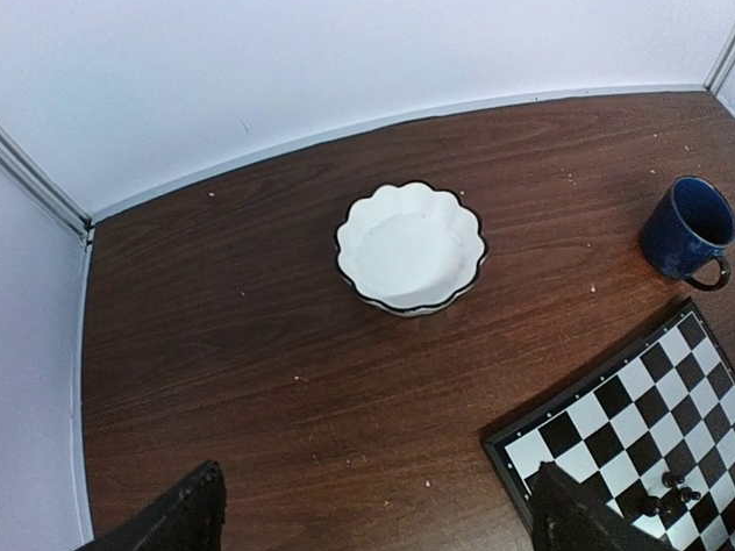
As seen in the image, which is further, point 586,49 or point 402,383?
point 586,49

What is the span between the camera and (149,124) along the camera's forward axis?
42.1cm

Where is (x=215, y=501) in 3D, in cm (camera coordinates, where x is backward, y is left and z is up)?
(-8.6, 4.0, -5.9)

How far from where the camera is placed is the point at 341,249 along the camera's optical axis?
0.366m

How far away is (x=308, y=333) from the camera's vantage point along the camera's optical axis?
1.227ft

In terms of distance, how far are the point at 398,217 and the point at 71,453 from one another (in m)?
0.469

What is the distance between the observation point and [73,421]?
354 millimetres

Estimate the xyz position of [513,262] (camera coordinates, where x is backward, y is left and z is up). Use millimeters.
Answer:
(-384, -150, 14)

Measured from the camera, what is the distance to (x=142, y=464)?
32.6 centimetres

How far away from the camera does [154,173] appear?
19.25 inches

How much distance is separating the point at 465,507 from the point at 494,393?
105mm

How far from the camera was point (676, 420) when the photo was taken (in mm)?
272

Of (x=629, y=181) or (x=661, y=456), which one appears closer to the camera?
(x=661, y=456)

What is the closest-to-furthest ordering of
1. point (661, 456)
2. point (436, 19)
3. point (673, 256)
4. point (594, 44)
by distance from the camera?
point (661, 456)
point (673, 256)
point (436, 19)
point (594, 44)

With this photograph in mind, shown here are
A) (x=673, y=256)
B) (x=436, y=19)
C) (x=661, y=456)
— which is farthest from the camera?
(x=436, y=19)

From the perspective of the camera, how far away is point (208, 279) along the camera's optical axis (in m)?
0.416

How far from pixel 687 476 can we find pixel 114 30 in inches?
28.53

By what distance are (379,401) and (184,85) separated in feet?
1.345

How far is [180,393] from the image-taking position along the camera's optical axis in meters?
0.358

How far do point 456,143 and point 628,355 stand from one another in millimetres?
318

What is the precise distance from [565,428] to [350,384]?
197 mm

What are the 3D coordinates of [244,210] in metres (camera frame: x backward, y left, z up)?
(-0.454, 0.148, 0.078)
